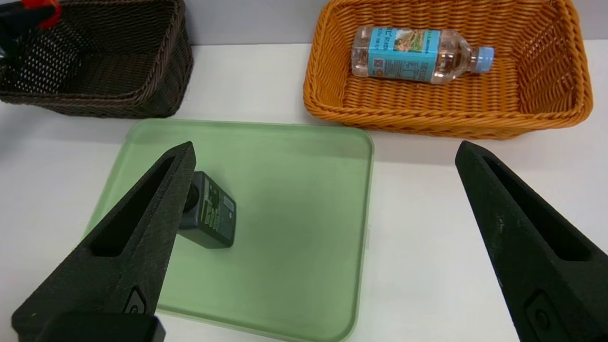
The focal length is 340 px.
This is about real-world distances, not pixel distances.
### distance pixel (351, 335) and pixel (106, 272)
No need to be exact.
351 mm

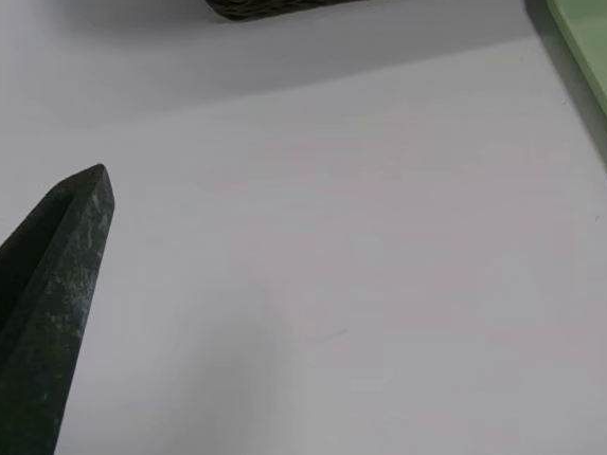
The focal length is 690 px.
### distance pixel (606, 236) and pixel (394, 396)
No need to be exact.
117 mm

